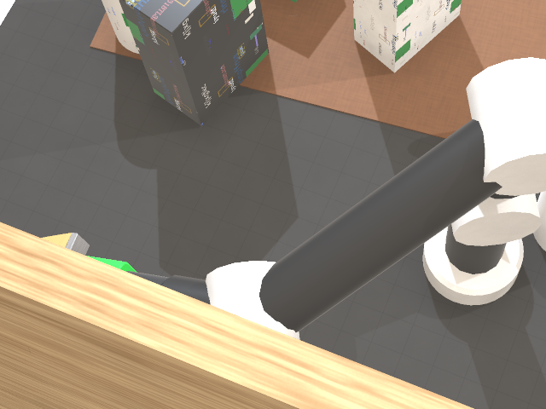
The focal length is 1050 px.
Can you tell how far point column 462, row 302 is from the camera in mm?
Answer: Around 908mm
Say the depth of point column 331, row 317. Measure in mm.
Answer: Around 921mm
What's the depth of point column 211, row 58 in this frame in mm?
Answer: Around 939mm
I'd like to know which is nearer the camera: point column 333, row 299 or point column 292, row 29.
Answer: Point column 333, row 299
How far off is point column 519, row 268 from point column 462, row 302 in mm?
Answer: Around 57mm
